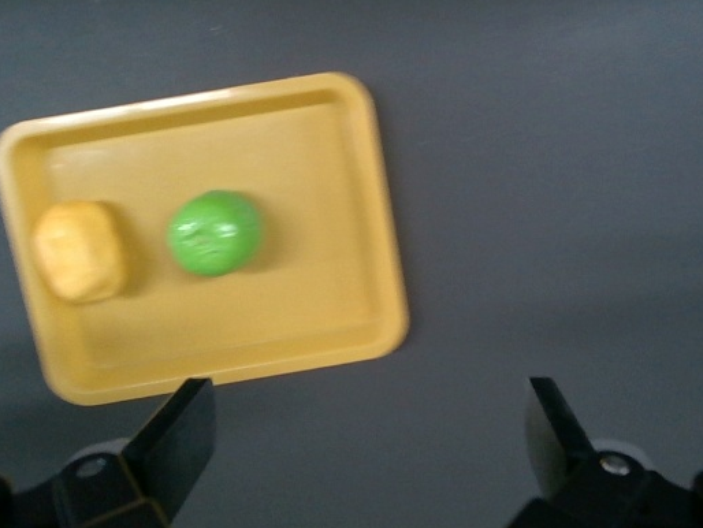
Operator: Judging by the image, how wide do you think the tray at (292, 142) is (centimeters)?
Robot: 33 cm or so.
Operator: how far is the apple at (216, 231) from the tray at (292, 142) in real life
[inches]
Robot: About 4 in.
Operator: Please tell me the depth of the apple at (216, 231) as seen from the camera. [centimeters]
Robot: The depth is 44 cm.
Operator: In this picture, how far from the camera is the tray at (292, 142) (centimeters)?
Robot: I'd say 49 cm.
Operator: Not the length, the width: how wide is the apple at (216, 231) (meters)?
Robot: roughly 0.08 m
